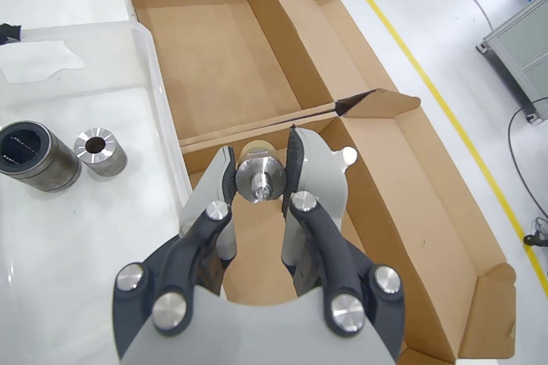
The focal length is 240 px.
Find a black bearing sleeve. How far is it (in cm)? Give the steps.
Pixel: (34, 163)
Opposite edges: (24, 183), (48, 128)
Size in pixels = sqrt((48 - 24)**2 + (183 - 128)**2) = 60 px
True size ~ 5.4 cm
Depth = focal length * true size / size in pixels = 240 * 5.4 / 60 = 21.6 cm
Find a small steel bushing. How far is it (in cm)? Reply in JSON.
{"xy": [99, 152], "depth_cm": 23.4}
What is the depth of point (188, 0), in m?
0.407
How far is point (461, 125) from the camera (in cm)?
159.2
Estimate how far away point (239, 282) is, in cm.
26.8
